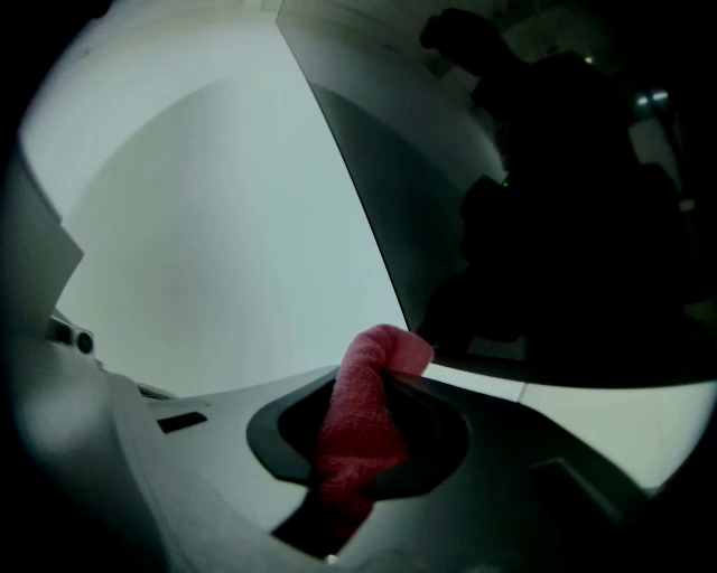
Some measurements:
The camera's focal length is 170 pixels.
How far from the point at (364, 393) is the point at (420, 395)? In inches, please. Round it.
1 inch
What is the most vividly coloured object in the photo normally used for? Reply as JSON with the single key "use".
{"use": "wiping or cleaning"}
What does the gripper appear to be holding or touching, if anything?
a reddish-pink cloth
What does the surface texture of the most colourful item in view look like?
soft and fuzzy
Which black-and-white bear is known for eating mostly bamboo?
the giant panda
